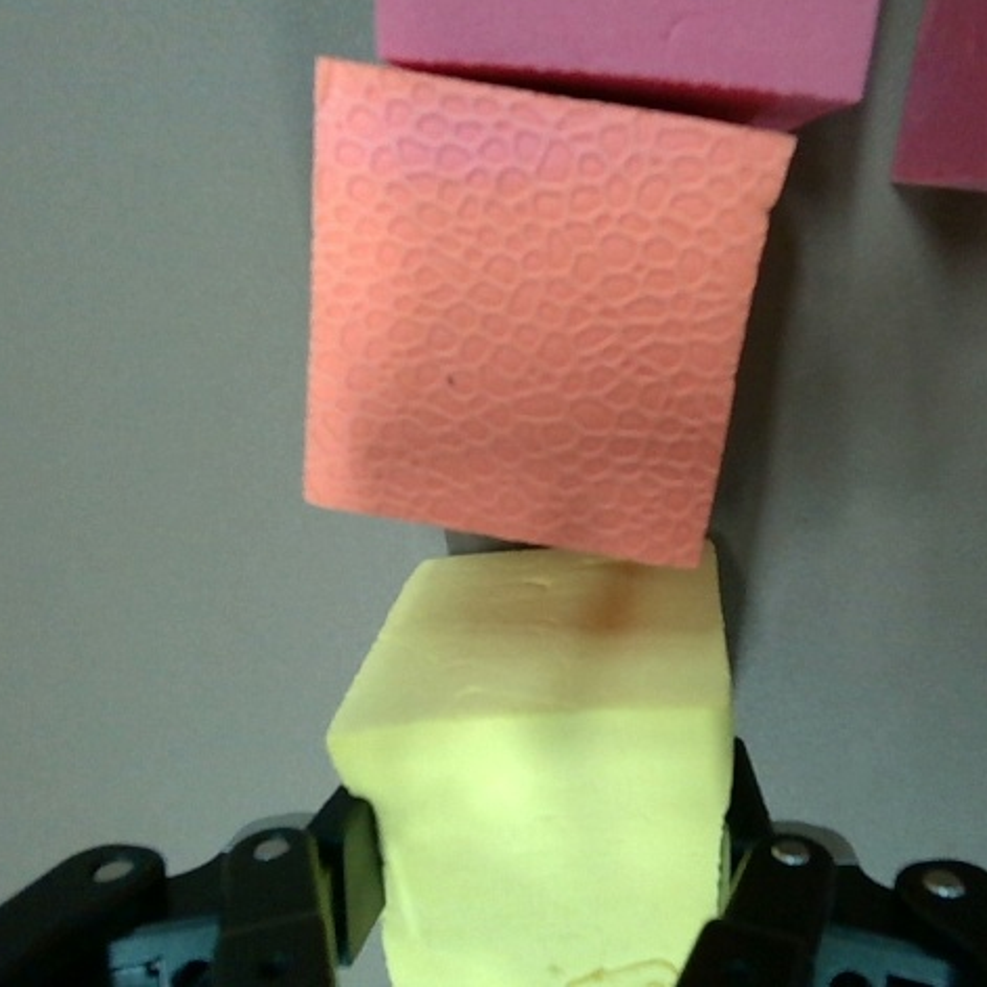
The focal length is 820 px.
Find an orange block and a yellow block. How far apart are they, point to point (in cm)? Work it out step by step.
Orange block: pixel (531, 327), depth ≈ 10.7 cm
Yellow block: pixel (545, 778), depth ≈ 12.5 cm
Offset in the image plane ≈ 6.6 cm
Depth offset = 12.5 - 10.7 = 1.8 cm
Straight-line distance = sqrt(offset in the image plane^2 + depth offset^2) = sqrt(6.6^2 + 1.8^2) = 6.8 cm
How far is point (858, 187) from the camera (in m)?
0.154
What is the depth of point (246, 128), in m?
0.155
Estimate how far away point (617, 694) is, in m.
0.124
